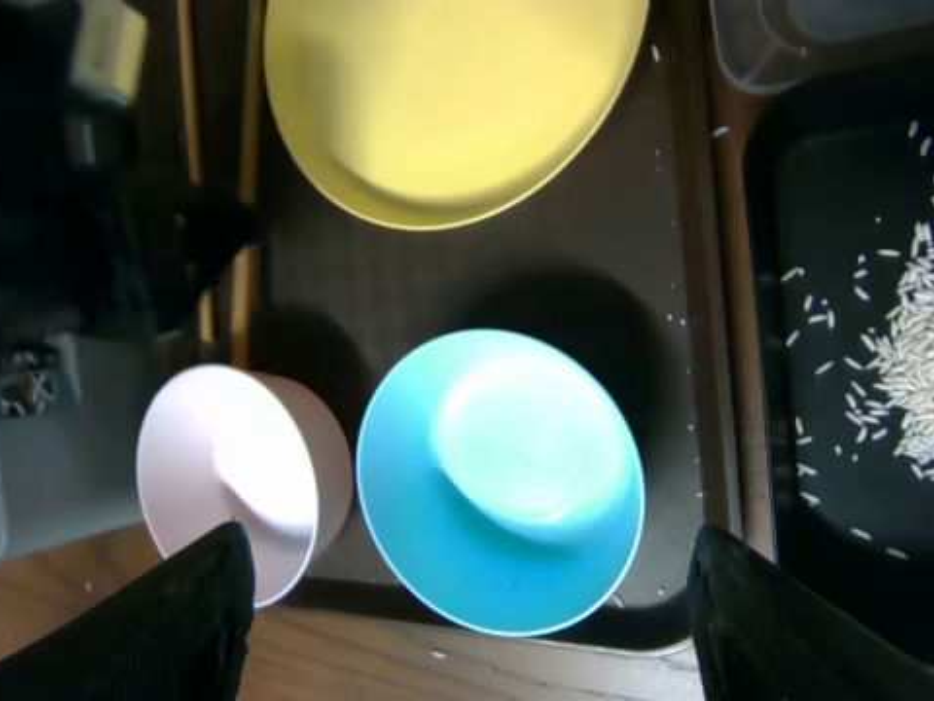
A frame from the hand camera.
Relative to the black tray located at column 839, row 174, the small white cup in camera depth is farther.
To place the small white cup at the blue bowl located at column 501, row 487, the robot would have to move it horizontally to the right in the image.
Moving the small white cup over to the black tray located at column 839, row 174 requires a horizontal shift in the frame to the right.
Sliding the black tray located at column 839, row 174 over to the small white cup would move it in the image in this vertical direction: down.
Looking at the image, the black tray located at column 839, row 174 is positioned relative to the blue bowl located at column 501, row 487 in this vertical direction: up.
